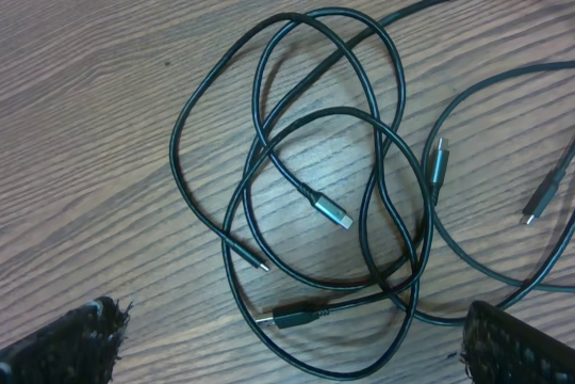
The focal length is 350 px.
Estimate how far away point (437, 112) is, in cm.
23.3
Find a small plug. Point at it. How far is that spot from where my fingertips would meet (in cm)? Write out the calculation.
Where the fingertips would meet: pixel (297, 317), depth ≈ 9.5 cm
Small plug: pixel (548, 187), depth ≈ 21.7 cm
Ahead = object depth − fingertip depth = 21.7 − 9.5 = 12.2 cm
Right of the fingertips ≈ 15.9 cm
Down from the fingertips ≈ -3.7 cm
Straight-line distance = √(ahead² + right² + down²) = √(12.2² + 15.9² + (-3.7)²) = 20.4 cm
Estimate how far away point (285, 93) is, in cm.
24.6
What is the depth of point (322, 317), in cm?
23.5
